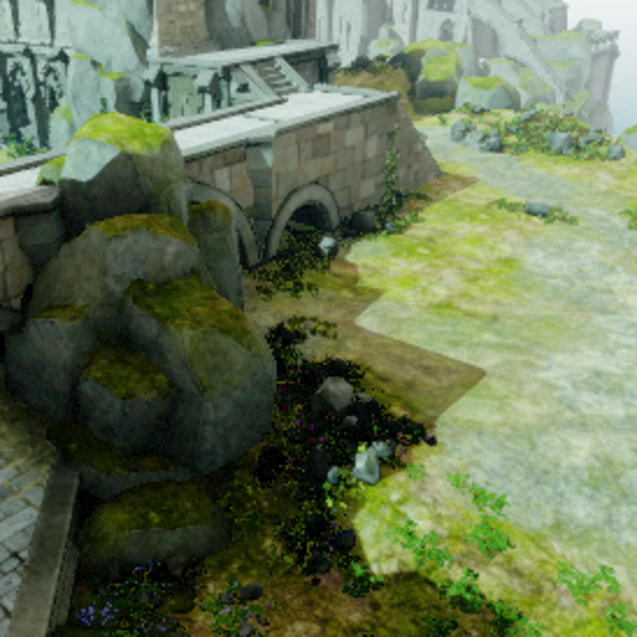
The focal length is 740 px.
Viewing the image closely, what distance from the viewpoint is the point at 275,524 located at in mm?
16266

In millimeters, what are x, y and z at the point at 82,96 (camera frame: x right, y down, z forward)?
(-11495, -10711, 34766)

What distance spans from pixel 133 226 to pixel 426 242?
1537cm

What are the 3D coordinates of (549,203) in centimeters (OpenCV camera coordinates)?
(995, -510, 3490)

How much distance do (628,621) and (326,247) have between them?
16.8 metres

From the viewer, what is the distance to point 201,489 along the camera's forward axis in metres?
16.9

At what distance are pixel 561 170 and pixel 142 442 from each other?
95.4 ft

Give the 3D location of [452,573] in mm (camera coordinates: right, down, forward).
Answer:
(2554, 5085, 15279)

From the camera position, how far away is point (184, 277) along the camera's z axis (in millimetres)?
18638

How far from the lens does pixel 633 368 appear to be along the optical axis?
857 inches

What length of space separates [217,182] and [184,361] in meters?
10.1

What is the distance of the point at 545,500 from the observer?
56.3ft

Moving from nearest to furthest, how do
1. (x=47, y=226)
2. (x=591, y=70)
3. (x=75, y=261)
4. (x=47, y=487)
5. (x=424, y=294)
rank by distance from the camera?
(x=47, y=487), (x=75, y=261), (x=47, y=226), (x=424, y=294), (x=591, y=70)

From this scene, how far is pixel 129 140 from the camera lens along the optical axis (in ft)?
63.0

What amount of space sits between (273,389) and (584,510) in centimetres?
725

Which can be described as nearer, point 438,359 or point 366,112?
point 438,359

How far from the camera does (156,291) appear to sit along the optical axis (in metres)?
17.7

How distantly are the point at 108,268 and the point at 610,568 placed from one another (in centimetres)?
1257

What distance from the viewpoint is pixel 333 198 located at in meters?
30.8

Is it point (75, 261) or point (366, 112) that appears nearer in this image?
point (75, 261)

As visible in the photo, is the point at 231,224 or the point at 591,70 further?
the point at 591,70

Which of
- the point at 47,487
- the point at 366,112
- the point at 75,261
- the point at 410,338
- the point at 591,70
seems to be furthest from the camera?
the point at 591,70

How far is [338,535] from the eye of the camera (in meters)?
15.6
